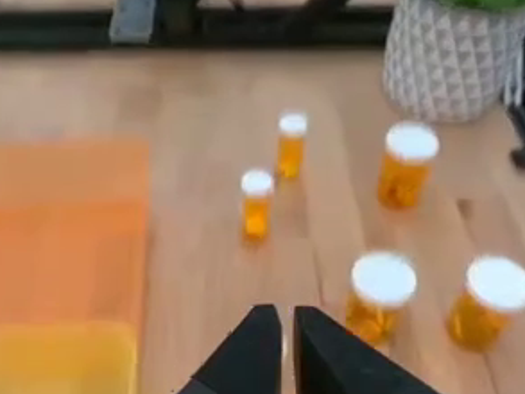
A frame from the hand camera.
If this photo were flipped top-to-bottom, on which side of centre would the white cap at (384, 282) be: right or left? right
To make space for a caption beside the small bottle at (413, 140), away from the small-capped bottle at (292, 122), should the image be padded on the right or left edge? right
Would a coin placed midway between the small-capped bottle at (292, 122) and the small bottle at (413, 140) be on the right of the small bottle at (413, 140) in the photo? no
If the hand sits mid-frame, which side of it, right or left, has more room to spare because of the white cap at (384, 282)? left
